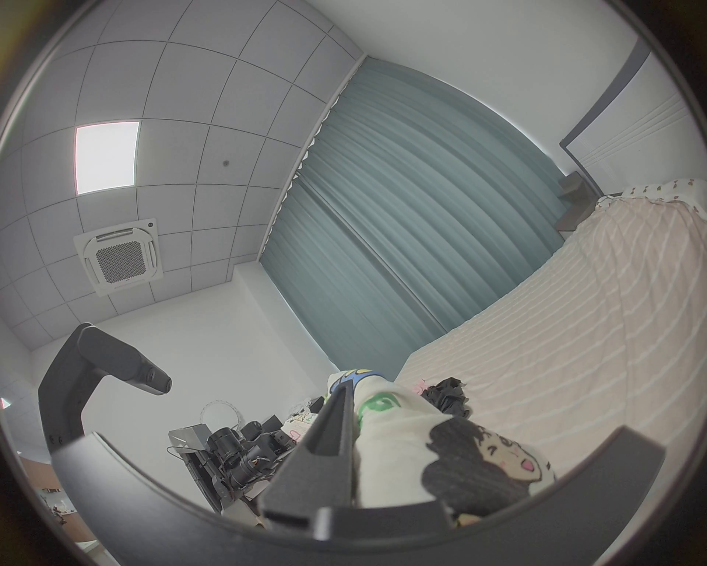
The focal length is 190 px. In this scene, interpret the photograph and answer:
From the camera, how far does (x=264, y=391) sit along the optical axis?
2198mm

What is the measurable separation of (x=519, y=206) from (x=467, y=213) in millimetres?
429

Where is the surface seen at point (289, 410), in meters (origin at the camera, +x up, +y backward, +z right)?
(-1.668, -2.132, -0.842)

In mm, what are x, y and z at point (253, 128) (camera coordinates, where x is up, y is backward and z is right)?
(1501, -1397, -974)

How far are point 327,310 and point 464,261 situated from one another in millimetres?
1754

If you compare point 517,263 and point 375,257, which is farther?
point 375,257

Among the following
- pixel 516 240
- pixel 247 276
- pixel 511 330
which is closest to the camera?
pixel 511 330

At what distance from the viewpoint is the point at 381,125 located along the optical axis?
150.0 cm

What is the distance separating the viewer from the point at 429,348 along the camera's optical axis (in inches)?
57.75

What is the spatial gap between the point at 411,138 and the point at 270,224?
2.23m

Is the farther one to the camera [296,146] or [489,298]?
[296,146]

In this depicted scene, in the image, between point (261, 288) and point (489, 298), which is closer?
point (489, 298)

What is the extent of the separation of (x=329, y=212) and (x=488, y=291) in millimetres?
1808

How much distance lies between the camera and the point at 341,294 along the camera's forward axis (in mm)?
2322

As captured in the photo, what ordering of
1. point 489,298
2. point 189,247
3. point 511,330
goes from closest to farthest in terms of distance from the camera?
point 511,330 → point 489,298 → point 189,247

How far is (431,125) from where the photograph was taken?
1.28 m

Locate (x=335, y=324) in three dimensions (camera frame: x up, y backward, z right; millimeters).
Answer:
(-557, -2513, -241)

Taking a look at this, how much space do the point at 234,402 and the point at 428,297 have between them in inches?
101.82

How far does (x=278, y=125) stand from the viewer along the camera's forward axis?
1.55m

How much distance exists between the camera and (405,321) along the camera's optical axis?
193.5 cm

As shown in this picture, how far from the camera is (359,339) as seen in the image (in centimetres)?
235.9

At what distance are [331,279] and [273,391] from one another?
5.658 ft

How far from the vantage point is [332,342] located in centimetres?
262.6
